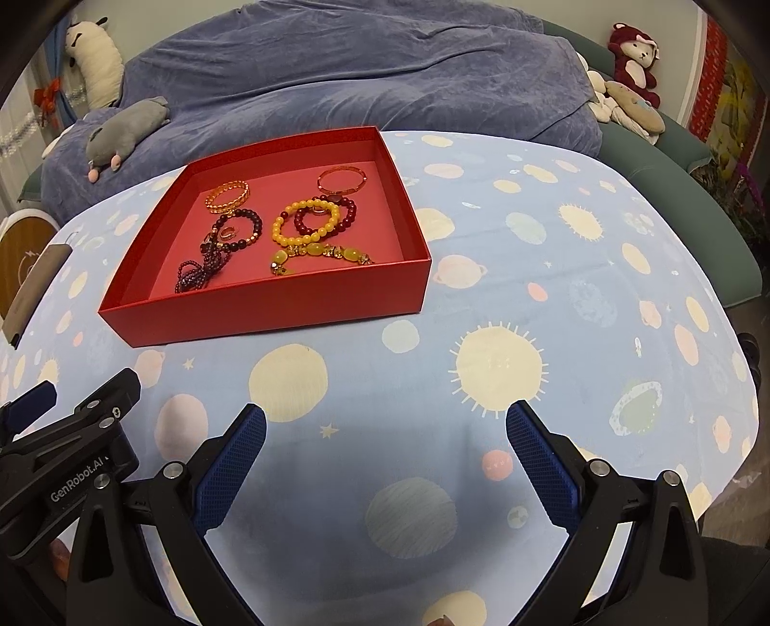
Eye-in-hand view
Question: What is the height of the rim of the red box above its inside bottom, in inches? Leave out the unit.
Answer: 1.9

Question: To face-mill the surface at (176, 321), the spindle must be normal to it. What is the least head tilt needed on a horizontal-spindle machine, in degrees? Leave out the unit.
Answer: 0

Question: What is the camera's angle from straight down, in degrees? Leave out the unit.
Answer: 35

